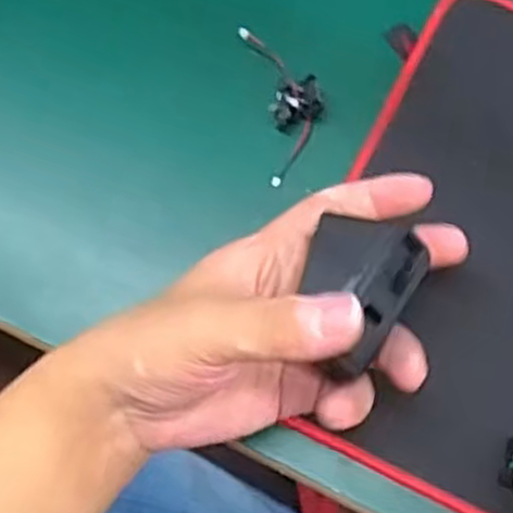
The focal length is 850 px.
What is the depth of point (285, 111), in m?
0.46
